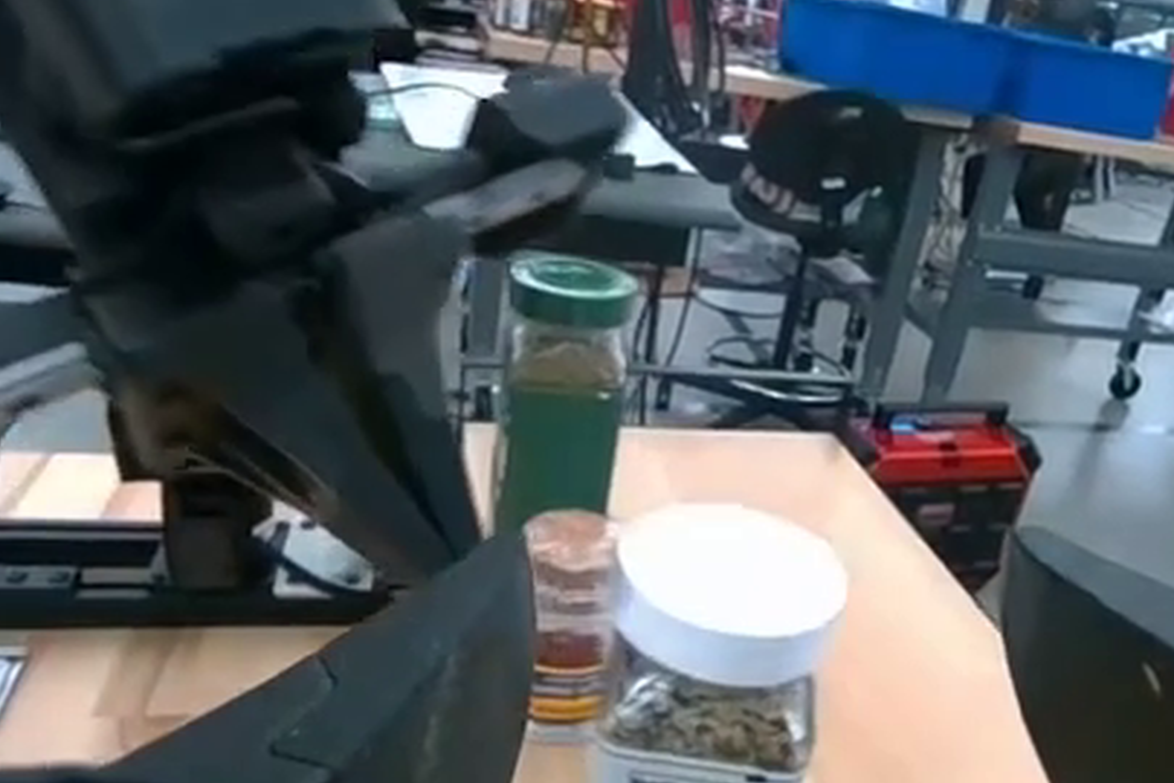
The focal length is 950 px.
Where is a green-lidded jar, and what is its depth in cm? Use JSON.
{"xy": [569, 294], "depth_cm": 32.2}
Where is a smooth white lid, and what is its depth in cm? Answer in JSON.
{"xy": [731, 575], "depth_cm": 18.4}
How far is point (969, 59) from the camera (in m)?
2.346
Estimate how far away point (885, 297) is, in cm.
269.7
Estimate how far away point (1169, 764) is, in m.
0.076
